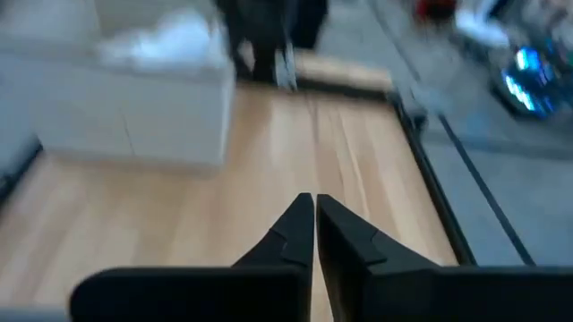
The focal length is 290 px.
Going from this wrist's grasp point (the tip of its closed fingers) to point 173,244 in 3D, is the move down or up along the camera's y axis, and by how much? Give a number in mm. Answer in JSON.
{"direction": "down", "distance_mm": 104}

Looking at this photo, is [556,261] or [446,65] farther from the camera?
[446,65]

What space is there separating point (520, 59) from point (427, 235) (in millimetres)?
3346

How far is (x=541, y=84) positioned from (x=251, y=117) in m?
3.328

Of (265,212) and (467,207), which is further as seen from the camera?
(467,207)

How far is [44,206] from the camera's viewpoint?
0.419 m

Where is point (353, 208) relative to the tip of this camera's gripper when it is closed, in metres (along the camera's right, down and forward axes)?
(0.114, 0.070, 0.439)

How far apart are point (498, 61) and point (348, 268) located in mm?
4339

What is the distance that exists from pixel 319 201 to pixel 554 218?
273.9cm

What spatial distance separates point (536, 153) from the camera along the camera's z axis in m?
2.540

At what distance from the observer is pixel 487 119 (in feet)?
9.037

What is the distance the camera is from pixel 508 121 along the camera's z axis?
9.216 feet

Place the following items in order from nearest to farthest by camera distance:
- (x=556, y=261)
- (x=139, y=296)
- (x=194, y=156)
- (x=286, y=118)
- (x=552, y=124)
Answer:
(x=139, y=296), (x=194, y=156), (x=286, y=118), (x=556, y=261), (x=552, y=124)

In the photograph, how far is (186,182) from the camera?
501mm

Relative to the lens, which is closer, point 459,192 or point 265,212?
point 265,212

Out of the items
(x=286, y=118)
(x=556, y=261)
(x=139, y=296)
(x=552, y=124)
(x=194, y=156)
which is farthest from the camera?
(x=552, y=124)

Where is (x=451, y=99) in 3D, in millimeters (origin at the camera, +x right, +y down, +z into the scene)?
(1630, -623, 2853)

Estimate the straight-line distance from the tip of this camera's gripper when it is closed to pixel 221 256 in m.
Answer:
0.364

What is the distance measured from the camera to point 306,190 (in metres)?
0.553

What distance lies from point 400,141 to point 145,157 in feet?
1.878

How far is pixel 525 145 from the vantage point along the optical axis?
2.591m

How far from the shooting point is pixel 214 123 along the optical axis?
43.1 centimetres

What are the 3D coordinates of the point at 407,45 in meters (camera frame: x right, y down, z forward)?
(1.454, -1.421, 3.479)

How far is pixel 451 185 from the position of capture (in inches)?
80.18

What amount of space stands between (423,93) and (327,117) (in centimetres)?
250.7

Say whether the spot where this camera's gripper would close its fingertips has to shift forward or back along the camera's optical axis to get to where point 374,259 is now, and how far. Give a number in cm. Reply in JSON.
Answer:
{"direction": "back", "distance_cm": 5.0}

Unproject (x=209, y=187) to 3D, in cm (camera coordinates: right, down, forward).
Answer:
(-13.7, 4.4, 50.6)
